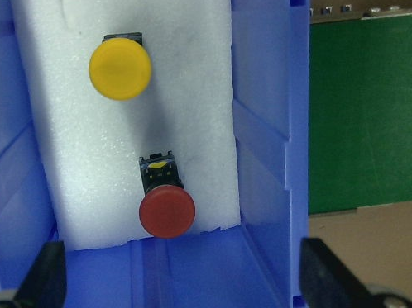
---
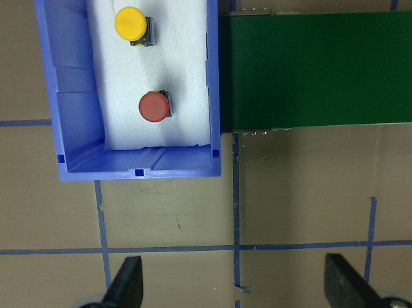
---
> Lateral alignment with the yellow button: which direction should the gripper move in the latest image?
left
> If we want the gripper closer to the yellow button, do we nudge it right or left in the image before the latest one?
left
